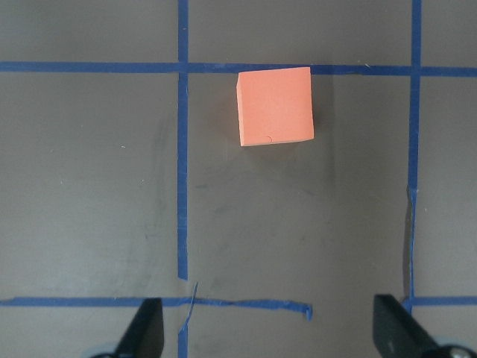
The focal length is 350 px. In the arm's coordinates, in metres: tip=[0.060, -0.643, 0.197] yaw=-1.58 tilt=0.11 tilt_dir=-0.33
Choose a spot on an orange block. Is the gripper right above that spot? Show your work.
Orange block: pixel (273, 97)
Going straight down, the gripper lands at: (247, 236)
Gap right in the picture ≈ 0.023 m
Gap up in the picture ≈ 0.126 m
Picture right, in the arm's axes = (cos(yaw), sin(yaw)) = (cos(-1.58), sin(-1.58)) = (-0.009, -1.000)
Picture up, in the arm's axes = (-sin(yaw), cos(yaw)) = (1.000, -0.009)
Move = gap right * picture right + gap up * picture up = 0.023 * (-0.009, -1.000) + 0.126 * (1.000, -0.009) = (0.126, -0.024) m
New position = tip + move = (0.060, -0.643) + (0.126, -0.024) = (0.186, -0.667) m
Length of the move = sqrt(0.126^2 + (-0.024)^2) = 0.128 m
Lined up (within 0.02 m)? 0.128 >= 0.02, so no
